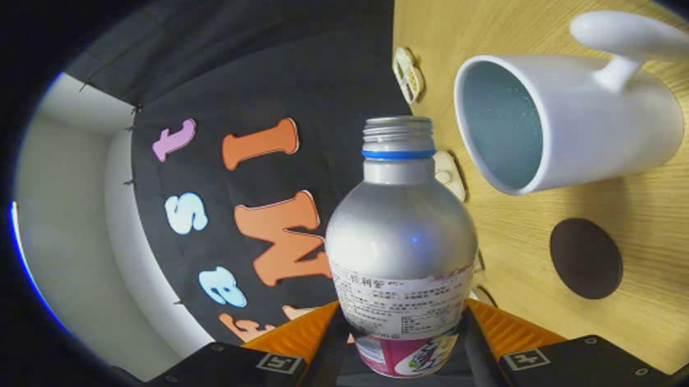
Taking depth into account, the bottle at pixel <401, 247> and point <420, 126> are 51 mm apart.
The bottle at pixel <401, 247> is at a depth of 88 mm.
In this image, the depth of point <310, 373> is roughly 75 mm.
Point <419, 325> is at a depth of 96 mm.
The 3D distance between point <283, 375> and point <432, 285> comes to 65 mm.
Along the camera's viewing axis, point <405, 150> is 93 mm out.
